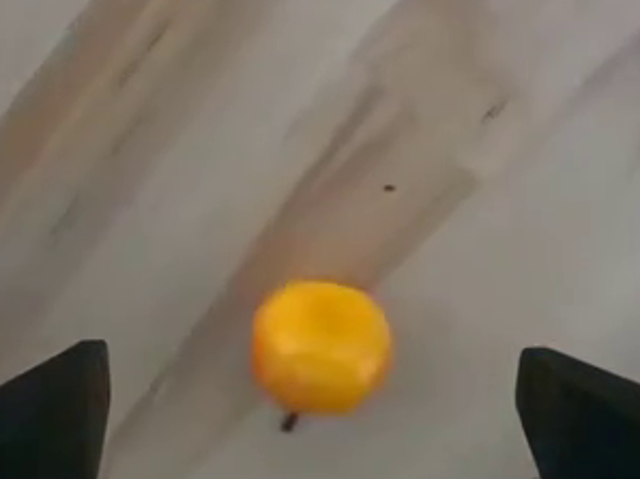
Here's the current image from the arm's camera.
**Would you mind estimating how wide the small round orange fruit is? Use a full sentence.**
The width across the small round orange fruit works out to 2.9 cm.

**How far is the small round orange fruit from where the picture was taken? Use a full sentence.**
The camera is separated from the small round orange fruit by 14.8 cm.

